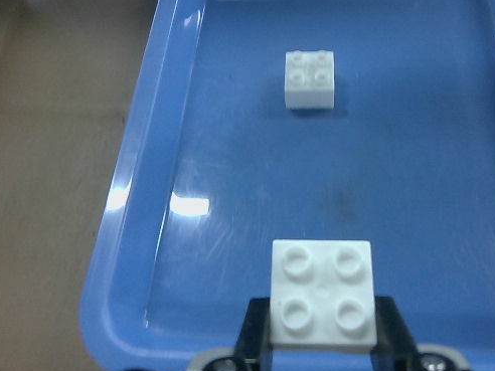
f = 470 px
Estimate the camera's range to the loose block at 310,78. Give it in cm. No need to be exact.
30 cm
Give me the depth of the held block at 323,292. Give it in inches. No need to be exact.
6 in
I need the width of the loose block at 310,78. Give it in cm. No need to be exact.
3 cm
